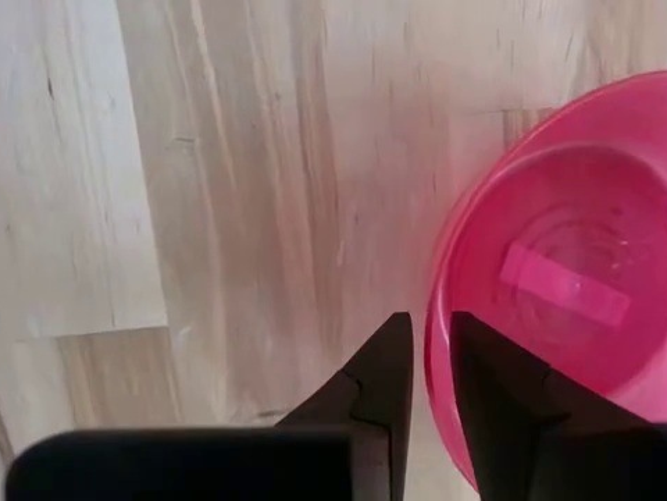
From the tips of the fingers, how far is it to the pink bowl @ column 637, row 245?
8.0 cm

